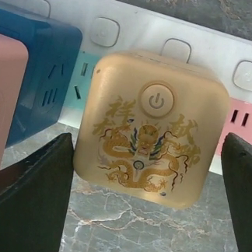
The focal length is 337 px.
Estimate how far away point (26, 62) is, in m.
0.135
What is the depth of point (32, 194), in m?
0.096
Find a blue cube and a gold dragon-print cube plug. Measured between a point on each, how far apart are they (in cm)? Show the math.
Blue cube: pixel (33, 62), depth ≈ 14.0 cm
Gold dragon-print cube plug: pixel (154, 127), depth ≈ 13.4 cm
Gap across the image ≈ 5.7 cm
Depth gap = 14.0 − 13.4 = 0.6 cm
Straight-line distance = √(gap across the image² + depth gap²) = √(5.7² + 0.6²) = 5.7 cm
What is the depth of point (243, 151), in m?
0.118
